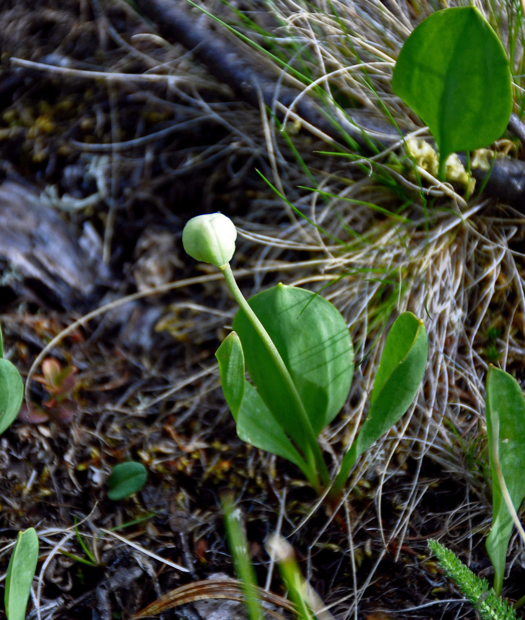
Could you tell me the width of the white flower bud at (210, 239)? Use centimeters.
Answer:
About 1.5 centimeters
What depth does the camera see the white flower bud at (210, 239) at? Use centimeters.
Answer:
About 22.9 centimeters
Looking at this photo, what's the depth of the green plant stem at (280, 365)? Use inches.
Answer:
About 9.8 inches
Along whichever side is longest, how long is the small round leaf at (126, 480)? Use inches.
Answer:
About 0.7 inches
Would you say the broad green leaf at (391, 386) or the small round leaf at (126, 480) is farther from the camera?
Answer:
The small round leaf
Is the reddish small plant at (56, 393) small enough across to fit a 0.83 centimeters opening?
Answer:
No
